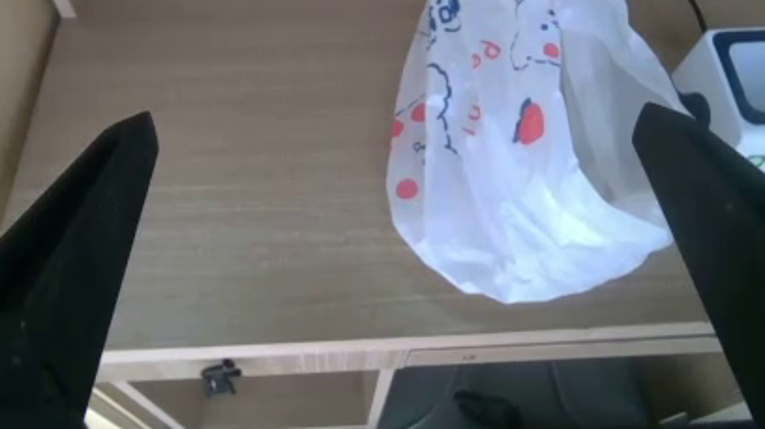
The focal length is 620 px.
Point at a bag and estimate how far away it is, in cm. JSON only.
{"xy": [525, 210], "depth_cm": 38.8}
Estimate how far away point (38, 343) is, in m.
0.08
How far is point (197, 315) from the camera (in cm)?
44.6
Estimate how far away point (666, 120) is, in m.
0.11
